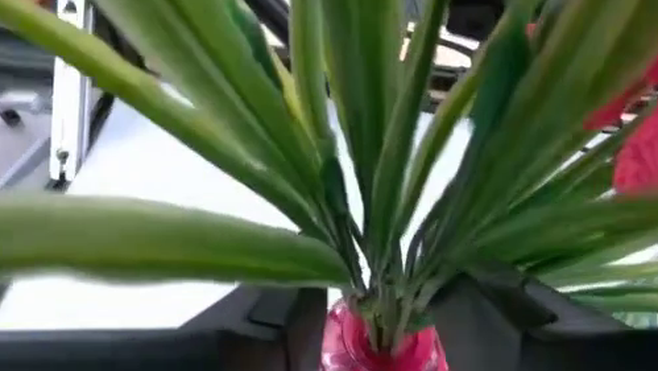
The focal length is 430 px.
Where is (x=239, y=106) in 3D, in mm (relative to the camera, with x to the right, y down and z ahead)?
(-17, -15, 82)

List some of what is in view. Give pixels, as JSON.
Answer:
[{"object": "stems", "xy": [368, 193]}]

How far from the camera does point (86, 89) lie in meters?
0.33

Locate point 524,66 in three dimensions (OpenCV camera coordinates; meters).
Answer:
(0.036, -0.022, 0.078)

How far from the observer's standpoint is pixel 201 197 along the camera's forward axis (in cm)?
32.8

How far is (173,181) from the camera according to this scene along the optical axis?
33.4 centimetres

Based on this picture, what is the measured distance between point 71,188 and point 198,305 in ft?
0.47

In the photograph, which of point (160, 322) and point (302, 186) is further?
point (160, 322)

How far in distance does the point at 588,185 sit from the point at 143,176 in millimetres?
317

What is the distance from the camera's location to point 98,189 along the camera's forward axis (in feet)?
1.07

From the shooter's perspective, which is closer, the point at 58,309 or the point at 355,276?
the point at 355,276

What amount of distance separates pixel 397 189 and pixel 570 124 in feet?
0.12

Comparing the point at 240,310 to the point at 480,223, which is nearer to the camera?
the point at 240,310

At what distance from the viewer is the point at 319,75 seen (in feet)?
0.29

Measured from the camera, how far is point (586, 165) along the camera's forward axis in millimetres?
89

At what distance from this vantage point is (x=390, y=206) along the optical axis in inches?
3.55

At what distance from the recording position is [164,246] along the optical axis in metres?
0.07

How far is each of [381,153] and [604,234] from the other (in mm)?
48
